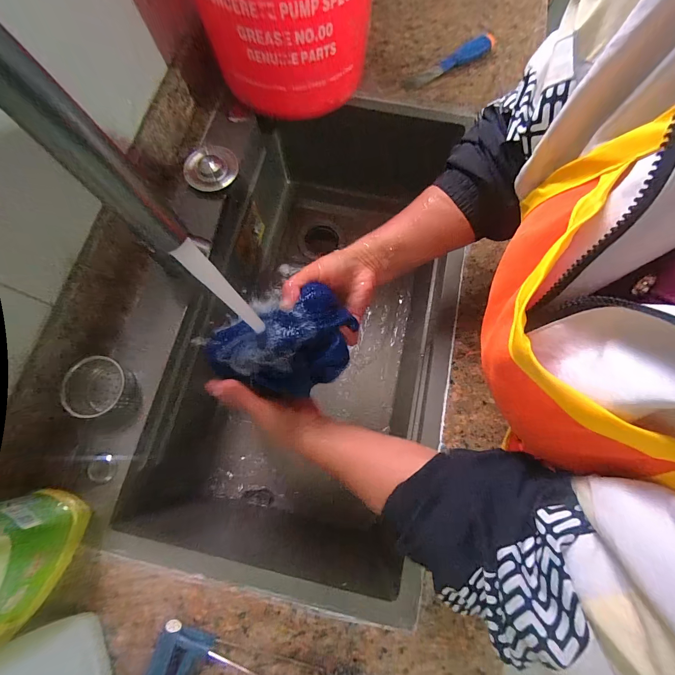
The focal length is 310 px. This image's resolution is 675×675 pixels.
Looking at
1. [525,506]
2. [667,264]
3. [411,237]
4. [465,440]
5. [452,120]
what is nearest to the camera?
[667,264]

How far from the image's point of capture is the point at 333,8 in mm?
399

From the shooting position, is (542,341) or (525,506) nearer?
(542,341)

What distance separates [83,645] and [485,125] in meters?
0.634

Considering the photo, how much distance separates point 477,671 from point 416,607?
0.271 feet

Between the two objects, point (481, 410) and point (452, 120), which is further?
point (452, 120)

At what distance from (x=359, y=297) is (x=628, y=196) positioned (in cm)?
23.0

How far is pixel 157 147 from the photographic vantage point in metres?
0.477

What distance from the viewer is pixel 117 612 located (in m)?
0.350

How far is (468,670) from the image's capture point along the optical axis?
33.6cm

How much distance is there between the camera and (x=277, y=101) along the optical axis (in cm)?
50.1

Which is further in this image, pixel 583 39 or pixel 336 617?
pixel 336 617

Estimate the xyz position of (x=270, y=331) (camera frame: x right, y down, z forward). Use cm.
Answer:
(-6.7, -0.6, 31.1)

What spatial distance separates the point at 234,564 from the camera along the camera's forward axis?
36.6 centimetres

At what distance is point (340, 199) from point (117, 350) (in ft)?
1.762

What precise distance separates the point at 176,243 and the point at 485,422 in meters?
0.398

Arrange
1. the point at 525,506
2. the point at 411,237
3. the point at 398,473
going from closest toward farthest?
1. the point at 525,506
2. the point at 398,473
3. the point at 411,237

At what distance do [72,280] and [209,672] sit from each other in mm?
473

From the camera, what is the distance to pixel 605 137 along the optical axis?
182mm

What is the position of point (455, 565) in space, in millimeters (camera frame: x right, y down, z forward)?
(85, 163, 226)

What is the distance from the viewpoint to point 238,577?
36.1 centimetres

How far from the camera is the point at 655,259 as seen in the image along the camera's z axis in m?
0.151

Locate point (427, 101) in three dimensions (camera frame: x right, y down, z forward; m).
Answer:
(0.156, -0.409, 0.545)
